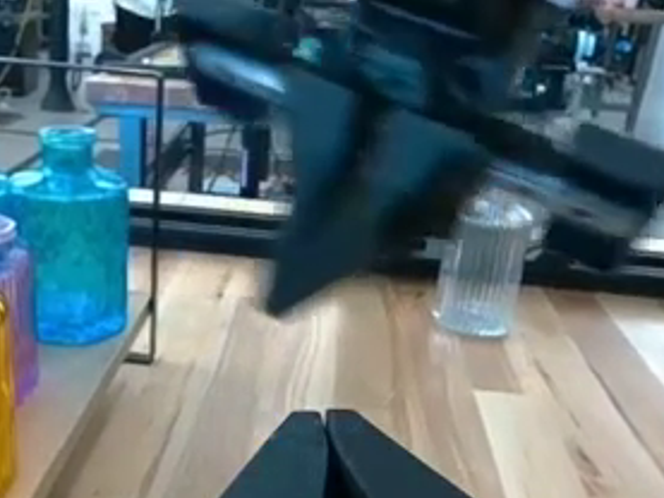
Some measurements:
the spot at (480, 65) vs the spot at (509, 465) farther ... spot at (509, 465)
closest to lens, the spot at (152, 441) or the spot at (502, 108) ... spot at (502, 108)
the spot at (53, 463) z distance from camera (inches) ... 12
